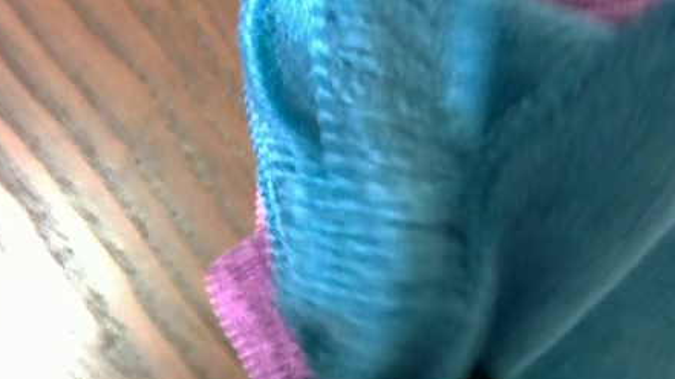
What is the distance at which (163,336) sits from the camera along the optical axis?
5.81 inches

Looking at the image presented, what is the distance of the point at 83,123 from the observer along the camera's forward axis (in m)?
0.142

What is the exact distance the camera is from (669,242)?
16.0 centimetres

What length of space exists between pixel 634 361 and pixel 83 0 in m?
0.203

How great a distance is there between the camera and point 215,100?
14.5 cm

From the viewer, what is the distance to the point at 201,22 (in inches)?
5.65

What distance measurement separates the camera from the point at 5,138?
0.141 meters

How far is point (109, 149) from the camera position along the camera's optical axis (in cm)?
14.3

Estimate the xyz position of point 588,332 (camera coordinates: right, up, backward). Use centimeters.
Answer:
(8.4, -4.8, -15.5)

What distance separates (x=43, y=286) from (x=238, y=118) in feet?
0.228

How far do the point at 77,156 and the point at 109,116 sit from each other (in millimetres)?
14

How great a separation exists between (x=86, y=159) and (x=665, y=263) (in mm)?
185

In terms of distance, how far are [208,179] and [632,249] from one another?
0.446 ft

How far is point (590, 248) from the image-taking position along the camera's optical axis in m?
0.149

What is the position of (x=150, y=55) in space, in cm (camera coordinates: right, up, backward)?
(-5.0, 3.6, -14.3)

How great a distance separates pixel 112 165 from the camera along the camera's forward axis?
0.144 meters

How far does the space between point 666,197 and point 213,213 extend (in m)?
0.146

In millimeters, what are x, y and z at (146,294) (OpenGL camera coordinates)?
(-54, -30, -146)
